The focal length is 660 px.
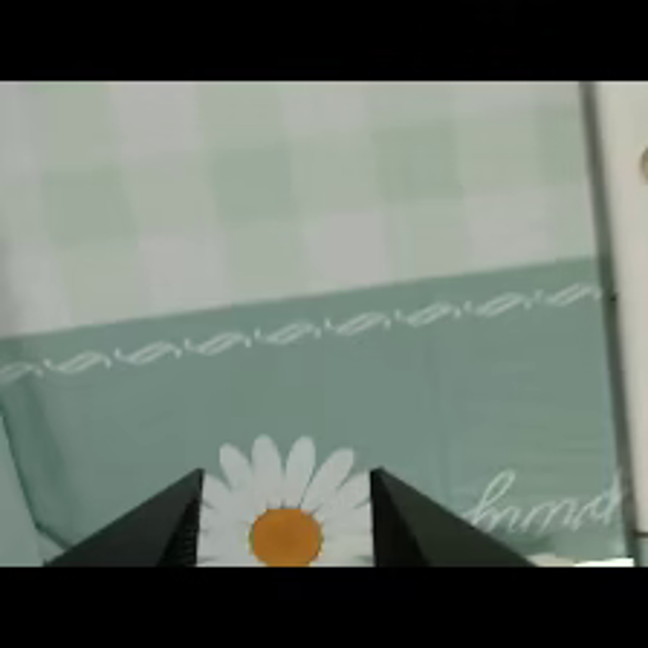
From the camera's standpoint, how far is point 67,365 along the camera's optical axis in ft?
1.143

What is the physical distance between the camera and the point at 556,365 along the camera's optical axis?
36.4 cm

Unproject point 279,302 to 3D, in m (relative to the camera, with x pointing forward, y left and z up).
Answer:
(0.349, 0.001, 0.031)

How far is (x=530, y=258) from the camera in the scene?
0.354m

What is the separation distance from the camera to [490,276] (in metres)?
0.354

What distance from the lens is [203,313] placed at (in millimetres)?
348

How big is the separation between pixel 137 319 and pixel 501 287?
0.194 meters

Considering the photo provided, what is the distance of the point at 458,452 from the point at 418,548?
228mm

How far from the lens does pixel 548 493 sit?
0.376m

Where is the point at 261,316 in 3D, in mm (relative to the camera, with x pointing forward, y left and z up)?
(350, 10, 23)

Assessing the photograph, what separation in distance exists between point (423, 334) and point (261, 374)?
90mm

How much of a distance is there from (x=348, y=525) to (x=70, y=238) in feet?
0.700

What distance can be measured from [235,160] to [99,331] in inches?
4.42

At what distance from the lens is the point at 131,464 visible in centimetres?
36.0

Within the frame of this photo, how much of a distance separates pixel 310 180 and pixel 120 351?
0.133 metres

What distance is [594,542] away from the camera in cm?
38.3

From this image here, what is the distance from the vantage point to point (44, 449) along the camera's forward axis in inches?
14.04

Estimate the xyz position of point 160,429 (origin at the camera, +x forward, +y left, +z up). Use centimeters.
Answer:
(35.7, 6.5, -3.7)
